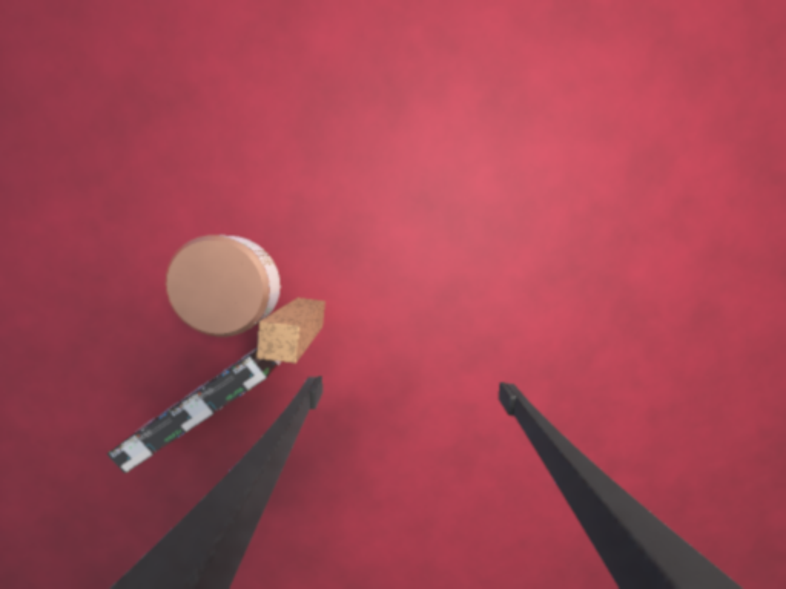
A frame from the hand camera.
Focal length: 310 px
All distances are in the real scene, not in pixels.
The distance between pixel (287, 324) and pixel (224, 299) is 9 centimetres.
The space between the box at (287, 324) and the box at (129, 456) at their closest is 3 centimetres.
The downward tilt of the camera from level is 81 degrees.
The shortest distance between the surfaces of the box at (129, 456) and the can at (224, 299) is 2 centimetres.
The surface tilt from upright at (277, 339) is 90 degrees.
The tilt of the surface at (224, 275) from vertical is 90 degrees.
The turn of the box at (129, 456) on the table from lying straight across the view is 34 degrees.
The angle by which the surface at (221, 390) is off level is 1 degree.
